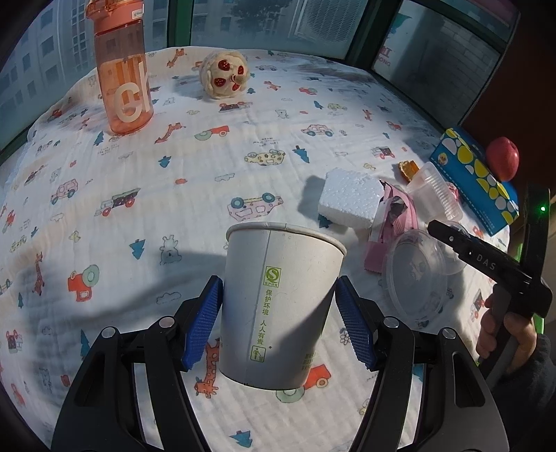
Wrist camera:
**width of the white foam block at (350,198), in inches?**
2.3 in

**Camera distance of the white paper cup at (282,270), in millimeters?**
96 mm

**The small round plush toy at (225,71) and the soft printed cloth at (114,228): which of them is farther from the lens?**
The small round plush toy

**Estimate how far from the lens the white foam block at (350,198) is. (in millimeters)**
201 mm

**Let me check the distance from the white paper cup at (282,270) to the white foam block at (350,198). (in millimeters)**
133 mm

